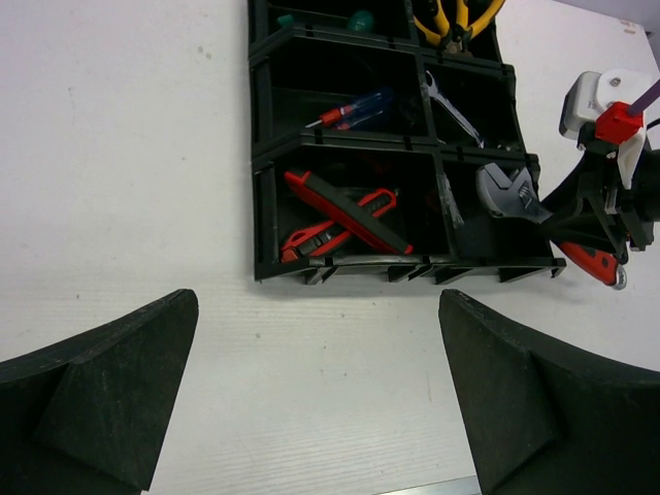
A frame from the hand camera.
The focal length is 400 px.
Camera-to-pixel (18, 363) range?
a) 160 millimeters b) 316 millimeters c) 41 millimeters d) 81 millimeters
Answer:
d)
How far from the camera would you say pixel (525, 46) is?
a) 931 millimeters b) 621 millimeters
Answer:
b)
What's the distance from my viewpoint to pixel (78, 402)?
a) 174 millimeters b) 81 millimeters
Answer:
b)
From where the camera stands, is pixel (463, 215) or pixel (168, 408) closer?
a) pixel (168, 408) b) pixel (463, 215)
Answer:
a)
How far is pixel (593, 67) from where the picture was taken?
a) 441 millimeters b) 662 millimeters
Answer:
b)
